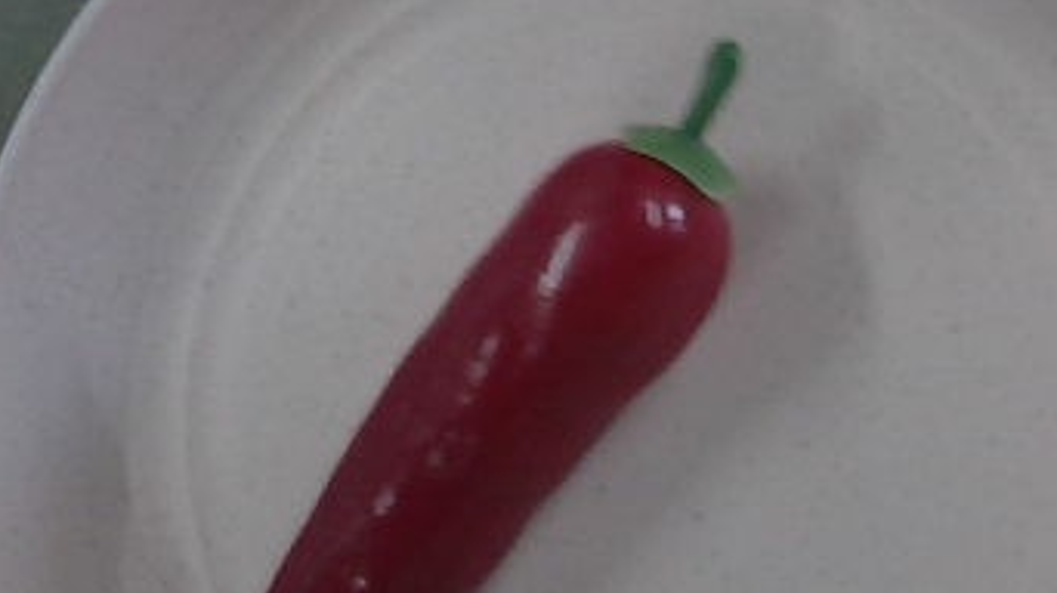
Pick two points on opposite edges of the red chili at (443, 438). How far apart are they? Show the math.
True size ≈ 3.1 cm
Edges: (382, 395), (538, 505)
Size in the image = √((538 - 382)² + (505 - 395)²) = 191 px
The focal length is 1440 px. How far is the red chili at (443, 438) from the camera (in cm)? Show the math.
Distance from the camera = focal length × true size / size in the image = 1440 × 3.1 / 191 = 23.4 cm
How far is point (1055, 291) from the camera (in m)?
0.223
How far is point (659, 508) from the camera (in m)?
0.234
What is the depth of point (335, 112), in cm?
25.2
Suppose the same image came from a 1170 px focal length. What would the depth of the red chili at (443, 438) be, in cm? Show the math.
Distance from the camera = focal length × true size / size in the image = 1170 × 3.1 / 191 = 19.0 cm
